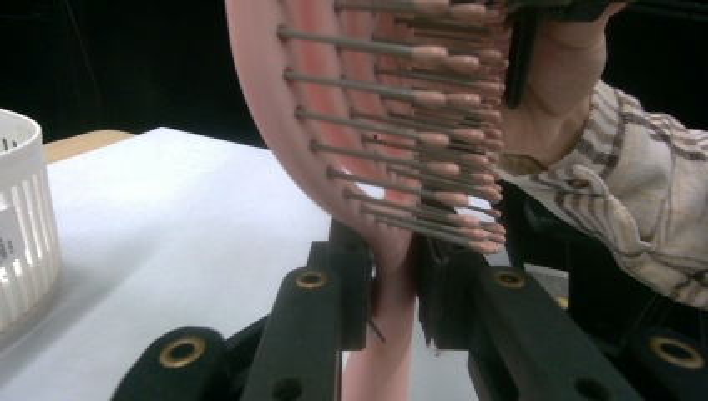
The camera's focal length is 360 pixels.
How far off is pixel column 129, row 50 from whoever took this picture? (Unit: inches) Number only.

42.0

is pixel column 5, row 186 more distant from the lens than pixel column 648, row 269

Nope.

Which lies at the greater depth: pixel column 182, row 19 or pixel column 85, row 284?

pixel column 182, row 19

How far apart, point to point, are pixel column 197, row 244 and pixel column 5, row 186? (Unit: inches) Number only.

5.4

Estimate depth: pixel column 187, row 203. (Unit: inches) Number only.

14.2

